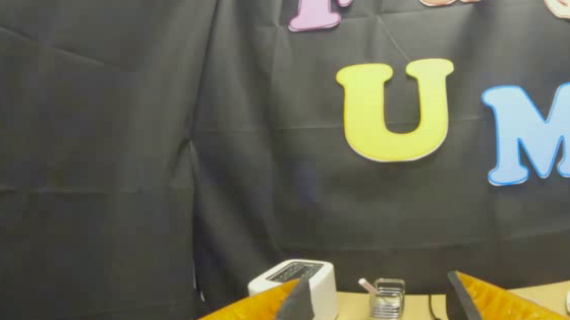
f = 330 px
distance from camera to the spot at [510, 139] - 0.756 metres
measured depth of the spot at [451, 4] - 0.856 metres
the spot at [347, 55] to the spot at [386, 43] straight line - 0.134 metres
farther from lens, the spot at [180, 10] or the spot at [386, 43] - the spot at [180, 10]
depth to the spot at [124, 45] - 0.904 metres
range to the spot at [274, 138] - 1.037 metres
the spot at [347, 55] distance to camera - 0.981 metres
